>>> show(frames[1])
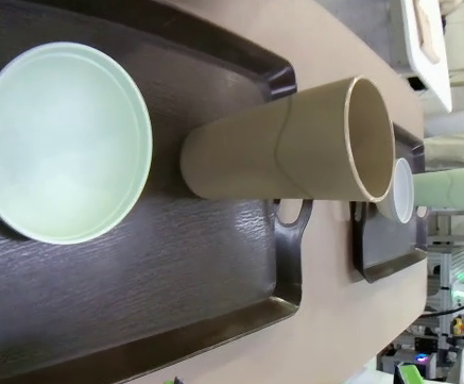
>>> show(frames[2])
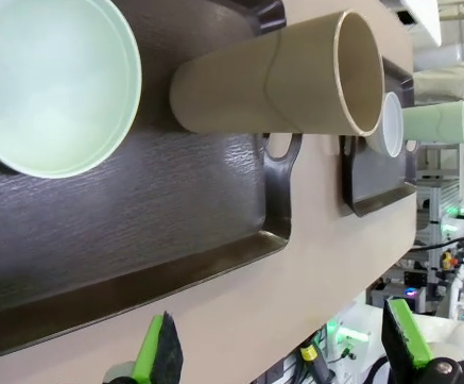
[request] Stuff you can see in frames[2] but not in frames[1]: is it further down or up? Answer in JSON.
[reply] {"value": "down"}
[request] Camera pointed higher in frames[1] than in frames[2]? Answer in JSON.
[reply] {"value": "yes"}
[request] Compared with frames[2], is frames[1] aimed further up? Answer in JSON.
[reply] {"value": "yes"}
